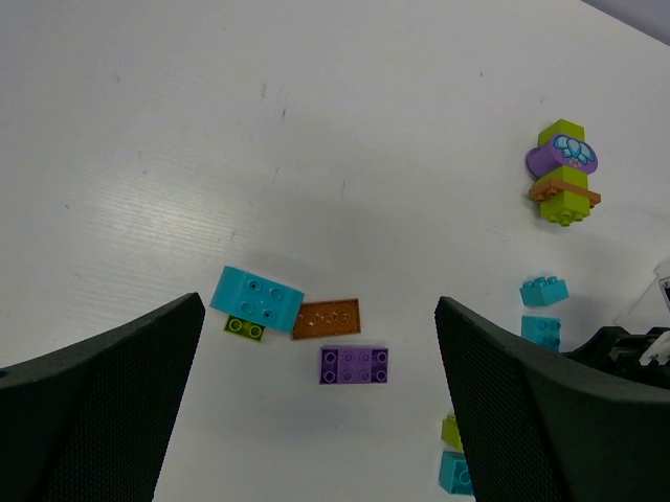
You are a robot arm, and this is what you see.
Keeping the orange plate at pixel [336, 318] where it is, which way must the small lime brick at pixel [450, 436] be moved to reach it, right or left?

left

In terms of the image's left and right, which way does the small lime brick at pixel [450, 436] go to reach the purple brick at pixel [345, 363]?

left

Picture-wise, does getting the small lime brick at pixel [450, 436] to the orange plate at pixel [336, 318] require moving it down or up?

up

